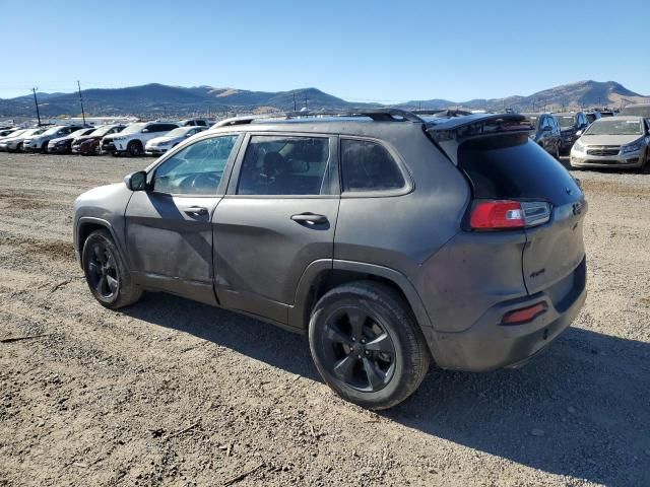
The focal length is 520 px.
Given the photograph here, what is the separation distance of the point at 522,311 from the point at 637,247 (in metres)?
5.01

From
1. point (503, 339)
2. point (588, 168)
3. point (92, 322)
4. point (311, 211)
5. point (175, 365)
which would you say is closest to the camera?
point (503, 339)

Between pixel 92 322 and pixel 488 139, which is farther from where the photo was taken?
pixel 92 322

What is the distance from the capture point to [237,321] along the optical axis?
4.66 meters

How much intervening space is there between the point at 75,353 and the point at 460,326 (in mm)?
3033

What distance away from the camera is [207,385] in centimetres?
359

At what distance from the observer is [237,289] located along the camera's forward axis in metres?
3.77

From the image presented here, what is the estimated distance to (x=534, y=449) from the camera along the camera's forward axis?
2.86m

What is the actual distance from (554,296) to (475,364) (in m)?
0.64

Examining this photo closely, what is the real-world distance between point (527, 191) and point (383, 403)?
151 centimetres

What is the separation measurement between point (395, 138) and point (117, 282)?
119 inches

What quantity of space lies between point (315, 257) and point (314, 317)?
1.33 ft

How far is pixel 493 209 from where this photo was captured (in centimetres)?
275

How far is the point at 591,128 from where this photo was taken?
1595cm

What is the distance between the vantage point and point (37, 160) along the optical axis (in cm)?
2589

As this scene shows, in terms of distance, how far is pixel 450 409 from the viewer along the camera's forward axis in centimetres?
327

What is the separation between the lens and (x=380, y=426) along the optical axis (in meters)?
3.10

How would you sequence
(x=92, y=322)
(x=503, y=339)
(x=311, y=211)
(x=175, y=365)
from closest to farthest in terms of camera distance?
(x=503, y=339) → (x=311, y=211) → (x=175, y=365) → (x=92, y=322)

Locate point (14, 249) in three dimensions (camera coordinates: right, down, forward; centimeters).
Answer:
(-451, 8, 748)

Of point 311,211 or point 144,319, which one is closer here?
point 311,211

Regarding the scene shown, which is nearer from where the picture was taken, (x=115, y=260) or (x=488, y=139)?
(x=488, y=139)

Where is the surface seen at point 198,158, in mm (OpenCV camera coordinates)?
(-1029, -690, 4195)

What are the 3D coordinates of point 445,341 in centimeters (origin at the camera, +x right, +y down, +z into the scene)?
(67, 55, 288)
